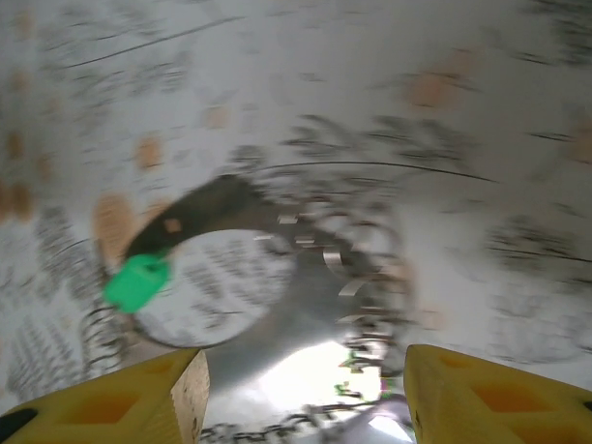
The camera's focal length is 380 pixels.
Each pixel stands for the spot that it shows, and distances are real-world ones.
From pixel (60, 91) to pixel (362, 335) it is 0.221 meters.
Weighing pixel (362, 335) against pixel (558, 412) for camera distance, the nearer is pixel (558, 412).
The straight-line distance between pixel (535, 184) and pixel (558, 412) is 0.069 meters.
